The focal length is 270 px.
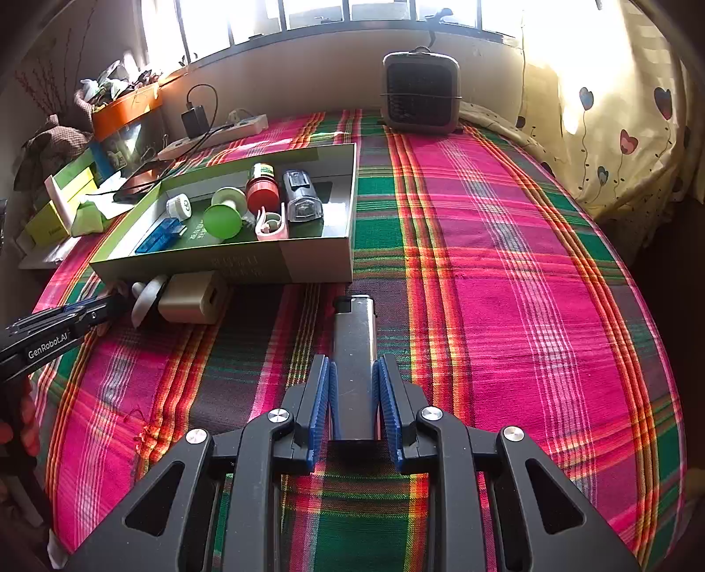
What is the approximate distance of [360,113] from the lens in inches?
17.63

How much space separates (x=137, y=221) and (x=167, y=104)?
22.64 inches

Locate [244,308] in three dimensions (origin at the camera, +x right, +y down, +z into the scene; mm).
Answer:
(-66, 8, 158)

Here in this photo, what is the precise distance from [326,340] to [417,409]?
0.071 meters

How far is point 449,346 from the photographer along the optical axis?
130 mm

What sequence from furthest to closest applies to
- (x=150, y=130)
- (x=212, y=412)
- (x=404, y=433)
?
(x=150, y=130) → (x=212, y=412) → (x=404, y=433)

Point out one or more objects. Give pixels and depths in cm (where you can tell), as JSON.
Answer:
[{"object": "slim silver metal lighter", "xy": [355, 352], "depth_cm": 11.7}, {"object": "curtain", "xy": [617, 132]}, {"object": "plaid cloth", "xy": [507, 286], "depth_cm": 15.1}]

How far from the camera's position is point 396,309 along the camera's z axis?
0.148 m

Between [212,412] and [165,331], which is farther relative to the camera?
[165,331]

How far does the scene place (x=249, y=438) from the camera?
0.065 meters

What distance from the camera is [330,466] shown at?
3.88 inches

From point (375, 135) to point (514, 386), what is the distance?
1.200 ft

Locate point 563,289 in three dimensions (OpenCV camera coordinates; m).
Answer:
(0.147, -0.004, 0.144)

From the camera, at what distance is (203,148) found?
42.6 centimetres

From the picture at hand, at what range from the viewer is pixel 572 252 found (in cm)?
16.7

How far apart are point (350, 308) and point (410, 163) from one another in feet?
0.687

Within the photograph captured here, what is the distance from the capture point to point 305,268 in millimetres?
154

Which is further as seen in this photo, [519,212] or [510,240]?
[519,212]
